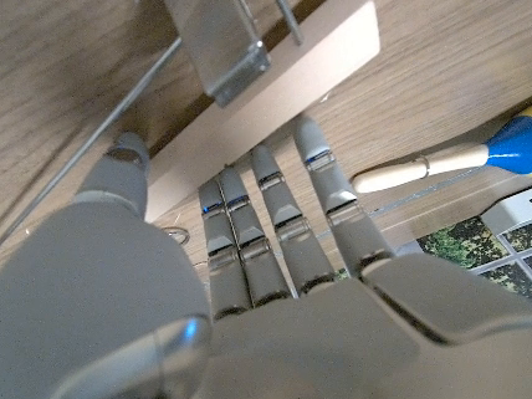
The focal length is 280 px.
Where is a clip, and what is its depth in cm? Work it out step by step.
Location: (224, 52)
Edges: (189, 55), (255, 27)
Size in the image = √((255 - 189)² + (55 - 27)²) = 72 px
Real size ≈ 1.9 cm
Depth = focal length × real size / size in the image = 280 × 1.9 / 72 = 7.4 cm
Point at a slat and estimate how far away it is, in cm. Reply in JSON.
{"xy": [270, 106], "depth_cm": 12.0}
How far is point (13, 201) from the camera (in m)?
0.151
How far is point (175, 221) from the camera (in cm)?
22.1
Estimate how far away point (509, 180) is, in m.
0.406
